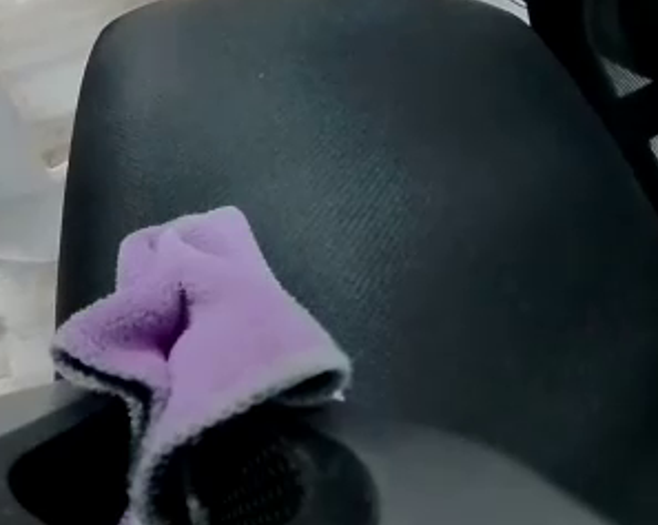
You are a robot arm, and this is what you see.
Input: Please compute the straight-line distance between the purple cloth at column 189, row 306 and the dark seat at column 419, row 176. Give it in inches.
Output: approx 5.2 in
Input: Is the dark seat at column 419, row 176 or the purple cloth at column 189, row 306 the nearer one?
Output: The purple cloth is in front.
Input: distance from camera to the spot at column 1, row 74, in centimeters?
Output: 59.5 cm.
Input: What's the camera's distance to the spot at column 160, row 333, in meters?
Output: Roughly 0.087 m from the viewpoint.
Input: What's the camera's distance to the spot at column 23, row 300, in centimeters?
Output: It's 42.1 cm away.
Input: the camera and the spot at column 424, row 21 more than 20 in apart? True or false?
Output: false
